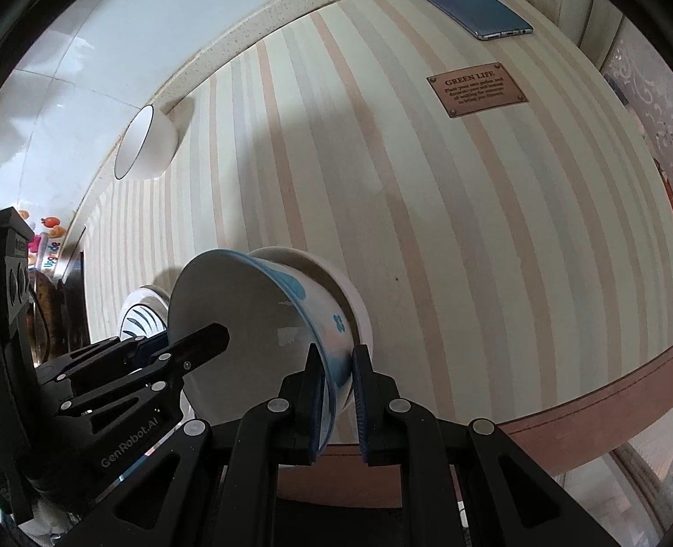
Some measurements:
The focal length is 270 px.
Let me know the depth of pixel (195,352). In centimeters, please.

Around 12.8cm.

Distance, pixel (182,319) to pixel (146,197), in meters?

Around 0.299m.

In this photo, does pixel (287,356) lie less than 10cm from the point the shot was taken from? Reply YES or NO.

NO.

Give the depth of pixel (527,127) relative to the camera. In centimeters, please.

Around 14.6cm.

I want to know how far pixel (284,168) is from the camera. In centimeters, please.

Around 22.4cm.

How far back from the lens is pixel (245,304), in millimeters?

Around 163mm.

